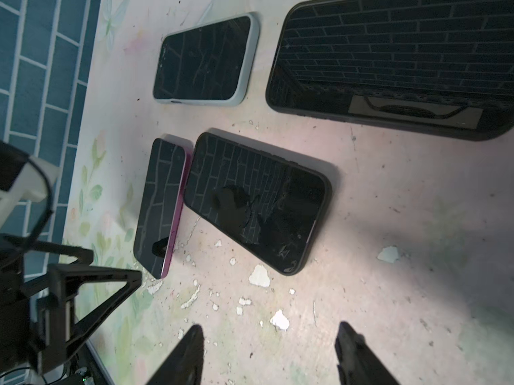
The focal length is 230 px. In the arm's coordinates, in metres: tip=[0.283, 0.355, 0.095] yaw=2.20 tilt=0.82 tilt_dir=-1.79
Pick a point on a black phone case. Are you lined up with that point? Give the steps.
Black phone case: at (217, 180)
Going straight down, the gripper lands at: (329, 293)
Offset right in the image ≈ -0.098 m
Offset up in the image ≈ 0.086 m
Image right, in the arm's axes = (cos(yaw), sin(yaw)) = (cos(2.20), sin(2.20)) = (-0.589, 0.808)
Image up, in the arm's axes = (-sin(yaw), cos(yaw)) = (-0.808, -0.589)
Move = offset right × image right + offset up × image up = -0.098 × (-0.589, 0.808) + 0.086 × (-0.808, -0.589) = (-0.012, -0.130) m
Target = tip + move = (0.283, 0.355) + (-0.012, -0.130) = (0.271, 0.225) m
Distance to move = √((-0.012)² + (-0.130)²) = 0.131 m
Lined up (within 0.02 m)? 0.131 ≥ 0.02, so no
